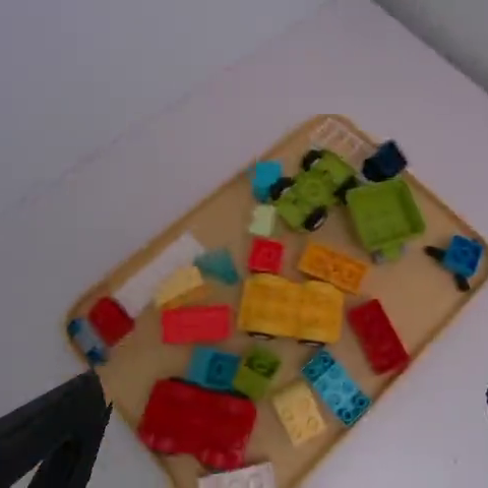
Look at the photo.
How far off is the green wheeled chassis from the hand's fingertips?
Distance is 13.2 inches.
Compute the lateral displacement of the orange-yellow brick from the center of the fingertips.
My estimate is 1.4 inches to the right.
